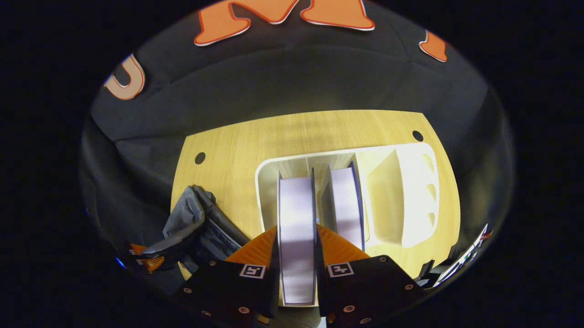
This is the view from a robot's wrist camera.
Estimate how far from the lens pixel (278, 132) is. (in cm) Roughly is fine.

48 cm

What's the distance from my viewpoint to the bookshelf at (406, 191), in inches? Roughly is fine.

8 in

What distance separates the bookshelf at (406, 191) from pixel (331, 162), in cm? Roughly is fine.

16 cm

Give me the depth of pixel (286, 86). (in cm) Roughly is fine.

35 cm

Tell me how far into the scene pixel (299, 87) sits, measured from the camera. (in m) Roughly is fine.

0.35 m

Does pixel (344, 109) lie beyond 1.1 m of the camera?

no

